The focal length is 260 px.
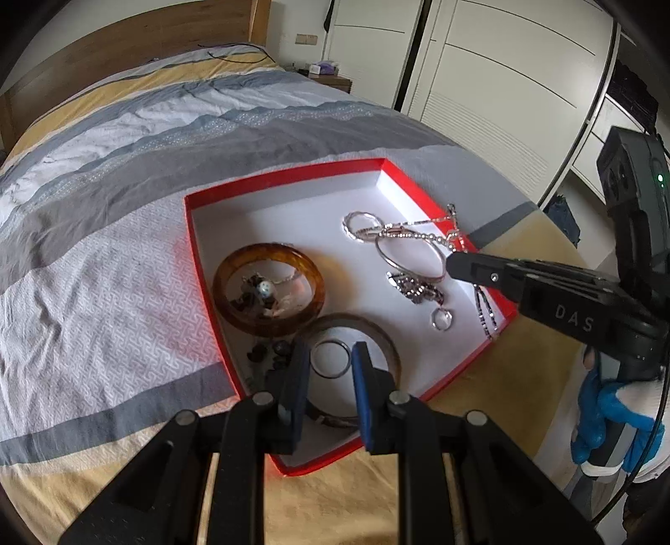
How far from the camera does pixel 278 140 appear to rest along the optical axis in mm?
314

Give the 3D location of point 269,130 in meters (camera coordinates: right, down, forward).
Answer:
(-0.095, -0.233, 0.336)

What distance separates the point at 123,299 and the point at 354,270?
0.628 ft

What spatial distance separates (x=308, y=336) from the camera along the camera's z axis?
165 mm

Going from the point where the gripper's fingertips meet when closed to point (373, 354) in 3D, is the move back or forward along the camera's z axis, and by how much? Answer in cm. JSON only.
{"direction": "forward", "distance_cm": 3.7}

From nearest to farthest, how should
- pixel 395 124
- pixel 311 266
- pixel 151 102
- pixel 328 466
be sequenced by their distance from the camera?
pixel 328 466, pixel 311 266, pixel 395 124, pixel 151 102

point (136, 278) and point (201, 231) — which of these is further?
point (201, 231)

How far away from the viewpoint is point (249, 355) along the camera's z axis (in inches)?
5.92

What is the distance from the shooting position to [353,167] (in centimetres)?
24.2

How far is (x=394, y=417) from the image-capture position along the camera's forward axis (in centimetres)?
7.2

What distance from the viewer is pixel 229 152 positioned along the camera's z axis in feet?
0.930

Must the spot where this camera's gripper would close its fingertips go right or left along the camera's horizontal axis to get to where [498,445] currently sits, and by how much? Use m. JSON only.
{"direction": "right", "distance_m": 0.048}

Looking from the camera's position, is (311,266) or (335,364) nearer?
(335,364)

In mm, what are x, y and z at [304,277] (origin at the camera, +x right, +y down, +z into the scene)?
(-20, -4, 193)

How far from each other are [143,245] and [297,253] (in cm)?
14.2

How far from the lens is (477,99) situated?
78.8cm

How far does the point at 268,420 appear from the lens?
7.2 centimetres

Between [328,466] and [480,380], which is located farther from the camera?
[480,380]

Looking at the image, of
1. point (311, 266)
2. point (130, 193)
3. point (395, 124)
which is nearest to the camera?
point (311, 266)

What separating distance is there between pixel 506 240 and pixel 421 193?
0.146 m

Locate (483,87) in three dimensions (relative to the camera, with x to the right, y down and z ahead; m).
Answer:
(0.663, -0.851, 0.733)

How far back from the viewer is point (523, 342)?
18.6 cm

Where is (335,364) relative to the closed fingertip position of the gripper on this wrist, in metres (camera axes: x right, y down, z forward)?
(0.003, 0.018, 0.029)

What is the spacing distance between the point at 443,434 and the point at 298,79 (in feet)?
3.367

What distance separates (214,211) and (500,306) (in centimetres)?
25.5

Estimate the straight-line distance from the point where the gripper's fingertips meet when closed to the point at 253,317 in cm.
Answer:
5.5

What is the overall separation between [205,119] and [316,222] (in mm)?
354
